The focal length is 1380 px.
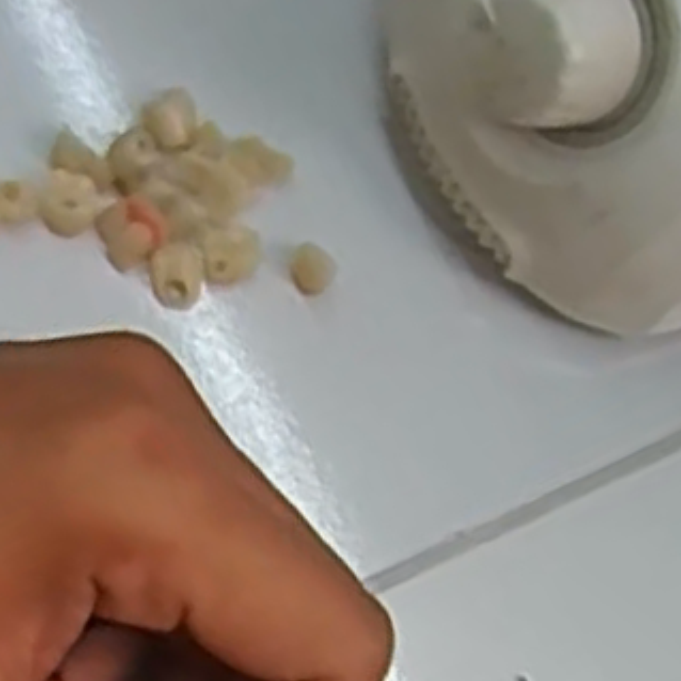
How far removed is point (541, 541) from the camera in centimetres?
28.5

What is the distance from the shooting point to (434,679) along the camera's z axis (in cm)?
27.2

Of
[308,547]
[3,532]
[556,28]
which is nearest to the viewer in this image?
[3,532]

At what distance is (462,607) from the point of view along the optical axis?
0.278 m

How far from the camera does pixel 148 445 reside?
201 millimetres

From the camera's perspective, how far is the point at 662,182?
256mm

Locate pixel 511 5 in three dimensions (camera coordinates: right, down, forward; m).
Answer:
(0.029, -0.058, 0.250)

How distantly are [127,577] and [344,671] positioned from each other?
0.038 m

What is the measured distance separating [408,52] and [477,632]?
0.388ft

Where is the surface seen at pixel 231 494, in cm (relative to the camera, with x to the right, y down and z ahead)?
(-1.7, 2.4, 21.0)

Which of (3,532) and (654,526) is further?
(654,526)

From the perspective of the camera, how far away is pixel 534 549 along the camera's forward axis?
0.932 feet

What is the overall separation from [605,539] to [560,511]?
11 millimetres

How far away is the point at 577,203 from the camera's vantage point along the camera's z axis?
267mm

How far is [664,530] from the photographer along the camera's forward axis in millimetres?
289

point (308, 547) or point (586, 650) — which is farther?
point (586, 650)

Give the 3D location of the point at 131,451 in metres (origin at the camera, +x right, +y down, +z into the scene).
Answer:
(-0.031, 0.016, 0.200)

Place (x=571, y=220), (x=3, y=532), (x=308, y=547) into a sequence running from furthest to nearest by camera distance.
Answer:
1. (x=571, y=220)
2. (x=308, y=547)
3. (x=3, y=532)

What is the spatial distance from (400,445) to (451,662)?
0.150ft

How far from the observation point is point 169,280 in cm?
28.9

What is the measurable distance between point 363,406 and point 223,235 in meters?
0.046

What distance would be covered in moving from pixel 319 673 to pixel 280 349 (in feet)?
0.312

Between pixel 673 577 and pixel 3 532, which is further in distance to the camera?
pixel 673 577
